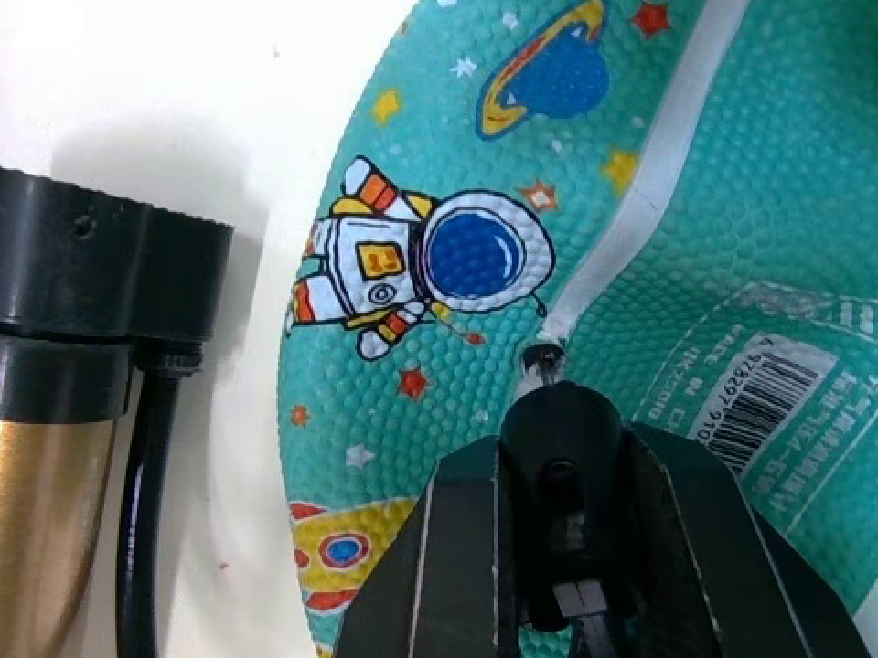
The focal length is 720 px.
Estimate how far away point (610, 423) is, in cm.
9.4
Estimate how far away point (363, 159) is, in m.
0.109
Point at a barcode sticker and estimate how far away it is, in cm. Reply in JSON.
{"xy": [778, 371], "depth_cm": 10.0}
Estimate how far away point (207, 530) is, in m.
0.136
